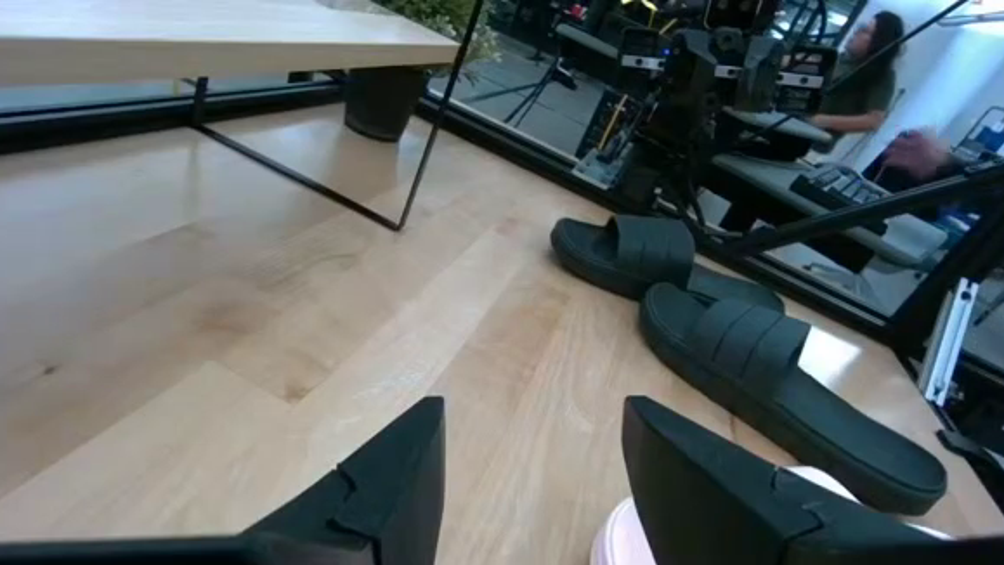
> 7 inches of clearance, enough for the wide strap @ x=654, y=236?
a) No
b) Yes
b
